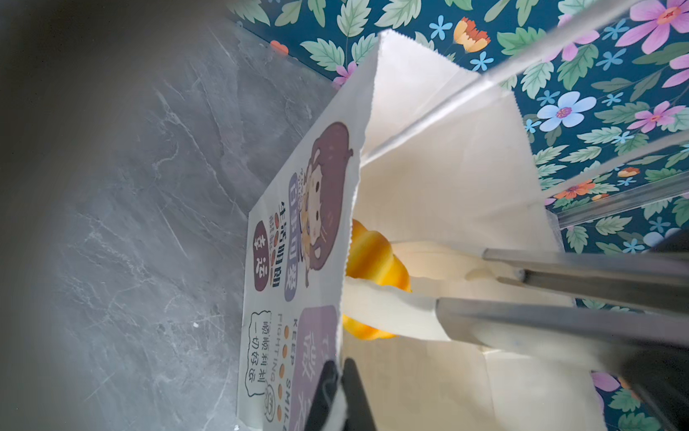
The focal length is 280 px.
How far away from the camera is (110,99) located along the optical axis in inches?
12.32

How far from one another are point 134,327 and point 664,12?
72.5 cm

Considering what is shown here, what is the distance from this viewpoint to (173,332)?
0.28m

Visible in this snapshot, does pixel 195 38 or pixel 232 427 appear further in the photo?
pixel 195 38

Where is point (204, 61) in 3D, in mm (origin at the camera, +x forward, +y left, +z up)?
(387, 194, 199)

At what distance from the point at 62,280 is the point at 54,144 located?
5.02 inches

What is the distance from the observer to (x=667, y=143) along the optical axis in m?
0.55

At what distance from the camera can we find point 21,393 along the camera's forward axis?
0.21 metres

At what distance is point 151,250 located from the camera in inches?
11.30

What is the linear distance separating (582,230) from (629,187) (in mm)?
137

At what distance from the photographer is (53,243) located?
0.25 m

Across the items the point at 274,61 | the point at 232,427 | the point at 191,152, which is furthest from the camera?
the point at 274,61

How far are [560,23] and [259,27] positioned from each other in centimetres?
45.0

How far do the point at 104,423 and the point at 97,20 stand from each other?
0.41 meters

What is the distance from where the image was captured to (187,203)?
31.8cm

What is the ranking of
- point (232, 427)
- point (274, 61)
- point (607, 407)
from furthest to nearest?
point (607, 407) > point (274, 61) > point (232, 427)

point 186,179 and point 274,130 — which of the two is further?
point 274,130

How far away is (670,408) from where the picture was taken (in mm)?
63

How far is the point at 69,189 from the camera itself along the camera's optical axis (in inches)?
10.62

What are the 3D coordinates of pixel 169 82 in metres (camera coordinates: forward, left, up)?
(0.353, 0.221, 0.158)

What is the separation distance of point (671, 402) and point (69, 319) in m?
0.36

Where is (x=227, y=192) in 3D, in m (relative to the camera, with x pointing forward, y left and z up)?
(0.345, 0.144, 0.027)

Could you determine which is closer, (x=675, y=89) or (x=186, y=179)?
(x=186, y=179)
